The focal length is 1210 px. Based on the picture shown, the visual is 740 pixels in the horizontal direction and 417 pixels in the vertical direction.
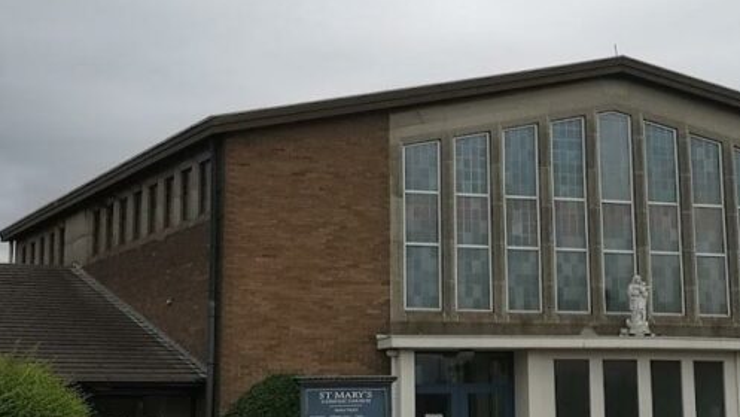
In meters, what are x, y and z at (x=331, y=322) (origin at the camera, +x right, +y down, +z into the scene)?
(-0.76, 2.25, 23.93)

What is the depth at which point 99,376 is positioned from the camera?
23863 millimetres

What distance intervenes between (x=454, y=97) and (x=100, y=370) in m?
9.11

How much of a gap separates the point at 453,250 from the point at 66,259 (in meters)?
13.4

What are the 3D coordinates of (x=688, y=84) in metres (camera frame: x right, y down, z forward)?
(7.12, -2.78, 26.85)

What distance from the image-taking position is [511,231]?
25572 millimetres

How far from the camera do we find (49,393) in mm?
19577

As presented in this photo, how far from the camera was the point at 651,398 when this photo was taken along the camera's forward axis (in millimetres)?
25349

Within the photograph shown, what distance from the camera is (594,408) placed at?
81.5ft

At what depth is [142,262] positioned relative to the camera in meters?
28.1

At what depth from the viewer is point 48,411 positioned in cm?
1922

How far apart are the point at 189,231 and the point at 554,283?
774 centimetres

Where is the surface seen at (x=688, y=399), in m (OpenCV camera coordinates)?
(6.84, 4.10, 25.56)

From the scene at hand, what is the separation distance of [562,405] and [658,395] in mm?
2302

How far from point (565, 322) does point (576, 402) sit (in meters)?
1.70

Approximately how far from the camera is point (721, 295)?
2666 cm

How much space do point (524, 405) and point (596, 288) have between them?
3.02 m

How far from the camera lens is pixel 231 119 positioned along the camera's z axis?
23.9 m
